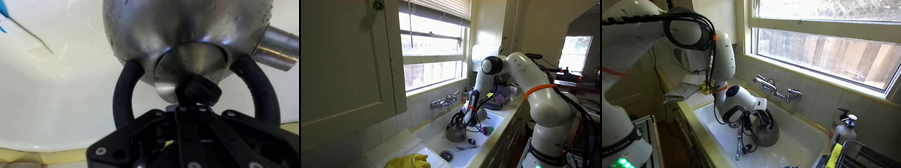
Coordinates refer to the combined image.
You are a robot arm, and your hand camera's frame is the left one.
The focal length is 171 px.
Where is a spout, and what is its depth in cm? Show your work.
Pixel: (278, 48)
Edges: (271, 66), (284, 31)
Apparent span = √((284 - 271)² + (66 - 31)²) = 37 px
Physical span ≈ 3.1 cm
Depth = focal length × physical span / apparent span = 171 × 3.1 / 37 = 14.3 cm
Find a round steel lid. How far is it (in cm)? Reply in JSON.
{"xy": [194, 58], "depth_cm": 13.2}
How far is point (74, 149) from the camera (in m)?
0.352
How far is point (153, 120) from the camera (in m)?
0.112
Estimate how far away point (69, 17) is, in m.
0.263
